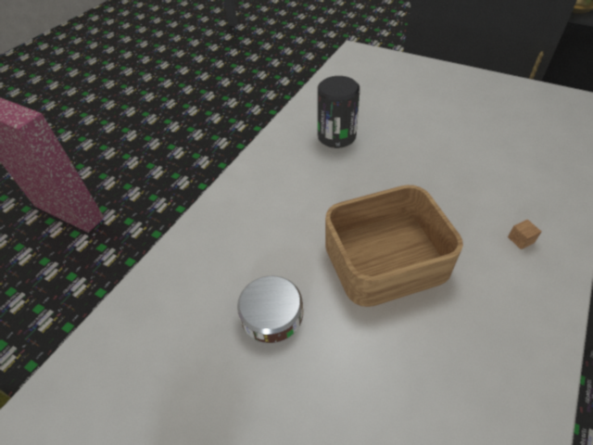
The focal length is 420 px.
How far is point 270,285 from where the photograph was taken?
55.6 cm

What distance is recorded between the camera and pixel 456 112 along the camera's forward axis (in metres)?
0.837

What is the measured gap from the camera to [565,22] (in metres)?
1.126

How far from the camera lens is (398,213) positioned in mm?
660

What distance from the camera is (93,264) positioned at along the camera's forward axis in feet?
5.948

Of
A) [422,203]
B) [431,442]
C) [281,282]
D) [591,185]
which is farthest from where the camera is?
[591,185]

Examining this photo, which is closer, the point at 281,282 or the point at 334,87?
the point at 281,282

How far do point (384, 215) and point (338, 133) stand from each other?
0.622 feet

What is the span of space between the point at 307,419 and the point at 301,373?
54 mm

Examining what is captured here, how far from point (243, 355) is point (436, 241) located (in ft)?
1.039

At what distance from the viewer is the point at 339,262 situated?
0.570m

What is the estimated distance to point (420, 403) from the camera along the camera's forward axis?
484 millimetres

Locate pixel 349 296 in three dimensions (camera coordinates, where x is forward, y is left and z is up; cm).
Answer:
(57.0, -7.2, -10.0)

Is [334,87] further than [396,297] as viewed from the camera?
Yes

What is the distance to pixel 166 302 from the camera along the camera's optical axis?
0.586 meters

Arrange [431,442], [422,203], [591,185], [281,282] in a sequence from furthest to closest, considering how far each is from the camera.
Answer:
[591,185]
[422,203]
[281,282]
[431,442]

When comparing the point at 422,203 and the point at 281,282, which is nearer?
the point at 281,282

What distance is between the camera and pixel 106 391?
510mm

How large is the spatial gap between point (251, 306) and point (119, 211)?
1.678 meters

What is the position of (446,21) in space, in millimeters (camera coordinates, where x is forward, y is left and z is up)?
(1285, -459, 615)

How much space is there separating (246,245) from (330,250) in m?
0.133

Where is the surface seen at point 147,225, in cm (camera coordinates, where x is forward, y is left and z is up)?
(194.4, 69.0, -1.5)

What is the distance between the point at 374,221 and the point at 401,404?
27.2 cm
